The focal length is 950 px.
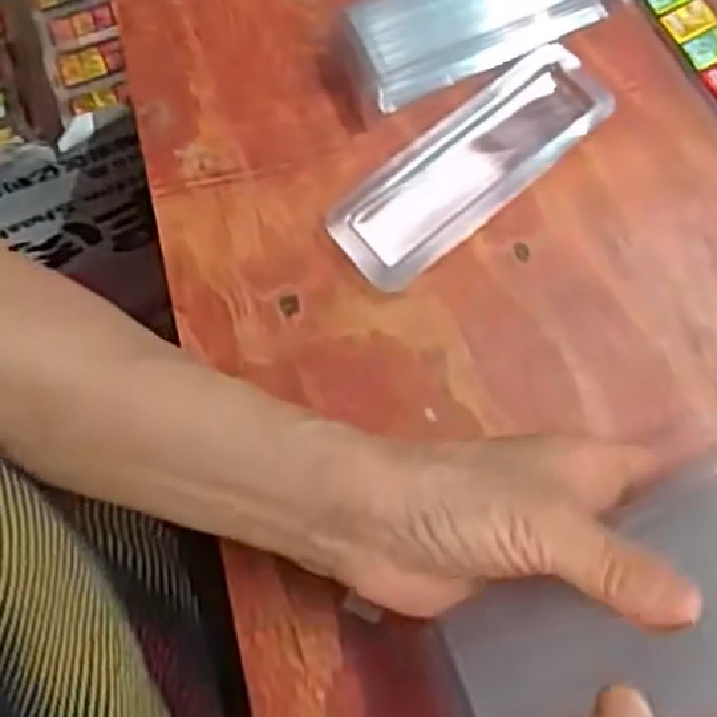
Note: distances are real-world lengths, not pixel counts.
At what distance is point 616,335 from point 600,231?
0.05m

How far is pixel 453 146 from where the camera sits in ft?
1.35

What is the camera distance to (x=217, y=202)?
16.68 inches

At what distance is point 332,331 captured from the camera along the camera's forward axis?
408 mm

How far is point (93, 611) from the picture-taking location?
339 mm

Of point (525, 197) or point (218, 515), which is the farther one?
point (525, 197)

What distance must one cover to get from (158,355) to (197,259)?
96 mm

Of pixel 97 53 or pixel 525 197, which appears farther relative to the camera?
pixel 97 53

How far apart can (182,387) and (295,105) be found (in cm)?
16.2

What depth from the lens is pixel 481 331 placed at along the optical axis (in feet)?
1.33

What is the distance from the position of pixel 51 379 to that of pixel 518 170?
0.660ft

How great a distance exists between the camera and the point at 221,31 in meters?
0.44

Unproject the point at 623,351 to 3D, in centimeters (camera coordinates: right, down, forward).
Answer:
(11.2, -0.4, 40.0)

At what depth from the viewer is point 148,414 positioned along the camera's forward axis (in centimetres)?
32.3

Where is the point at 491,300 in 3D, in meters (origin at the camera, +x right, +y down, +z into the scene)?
(0.057, -0.026, 0.406)

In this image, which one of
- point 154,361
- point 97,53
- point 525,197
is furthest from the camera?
point 97,53

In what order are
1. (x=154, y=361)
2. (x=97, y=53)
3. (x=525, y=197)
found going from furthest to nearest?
1. (x=97, y=53)
2. (x=525, y=197)
3. (x=154, y=361)

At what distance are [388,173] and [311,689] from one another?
202 mm

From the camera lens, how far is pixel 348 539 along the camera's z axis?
314 mm

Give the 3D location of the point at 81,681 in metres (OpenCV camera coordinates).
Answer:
(-0.080, 0.092, 0.323)

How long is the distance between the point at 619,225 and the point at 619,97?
0.06 m

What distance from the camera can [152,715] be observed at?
1.178 feet
